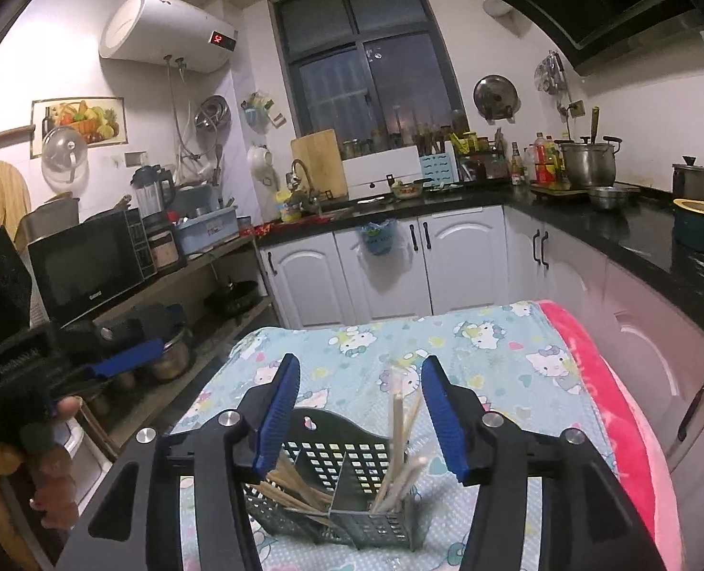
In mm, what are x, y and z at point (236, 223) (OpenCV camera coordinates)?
(-606, -324, 1435)

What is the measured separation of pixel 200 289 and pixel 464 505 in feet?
5.348

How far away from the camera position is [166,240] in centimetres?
94.9

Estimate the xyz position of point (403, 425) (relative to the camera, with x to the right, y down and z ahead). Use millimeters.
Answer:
(38, 107, 202)

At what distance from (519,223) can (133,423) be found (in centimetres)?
159.0

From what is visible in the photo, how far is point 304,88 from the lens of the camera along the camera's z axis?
1812mm

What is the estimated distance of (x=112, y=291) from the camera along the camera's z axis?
0.687 metres

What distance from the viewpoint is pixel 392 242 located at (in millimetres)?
1320

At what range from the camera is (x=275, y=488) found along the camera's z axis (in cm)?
20.2

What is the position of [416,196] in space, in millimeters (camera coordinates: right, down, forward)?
(361, -500, 1569)

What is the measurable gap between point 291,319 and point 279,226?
531 millimetres

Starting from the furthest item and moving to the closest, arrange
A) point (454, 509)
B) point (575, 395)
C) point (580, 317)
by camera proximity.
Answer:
point (580, 317)
point (575, 395)
point (454, 509)

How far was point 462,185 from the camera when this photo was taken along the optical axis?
157.3cm

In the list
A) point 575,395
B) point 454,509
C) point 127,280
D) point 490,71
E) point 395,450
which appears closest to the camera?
point 395,450

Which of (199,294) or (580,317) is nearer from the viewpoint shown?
(580,317)

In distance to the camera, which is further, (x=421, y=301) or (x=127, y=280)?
(x=421, y=301)

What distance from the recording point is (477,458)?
0.062m

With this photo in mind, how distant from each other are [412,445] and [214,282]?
158.5cm

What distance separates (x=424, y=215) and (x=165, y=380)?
4.230ft

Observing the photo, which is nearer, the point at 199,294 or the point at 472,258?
the point at 472,258

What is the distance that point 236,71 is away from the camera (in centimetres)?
147.1

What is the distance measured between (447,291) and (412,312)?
0.218m

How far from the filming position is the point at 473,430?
0.072m
